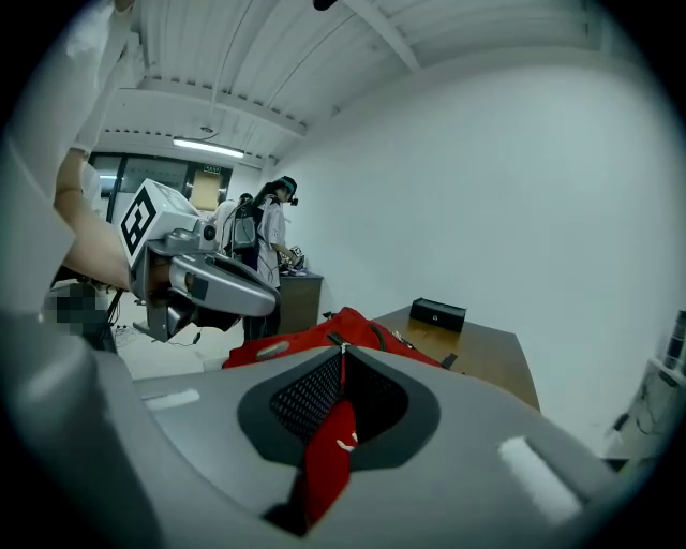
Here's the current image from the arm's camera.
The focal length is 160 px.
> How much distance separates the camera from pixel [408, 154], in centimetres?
Pixel [408, 154] sits about 94.3 cm away.
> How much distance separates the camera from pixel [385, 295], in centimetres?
Pixel [385, 295] sits about 108.8 cm away.
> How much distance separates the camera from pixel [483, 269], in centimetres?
Pixel [483, 269] sits about 65.4 cm away.
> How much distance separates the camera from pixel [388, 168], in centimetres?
Pixel [388, 168] sits about 107.1 cm away.
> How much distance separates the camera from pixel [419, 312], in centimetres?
Pixel [419, 312] sits about 70.0 cm away.
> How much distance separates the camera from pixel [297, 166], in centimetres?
Pixel [297, 166] sits about 220.2 cm away.
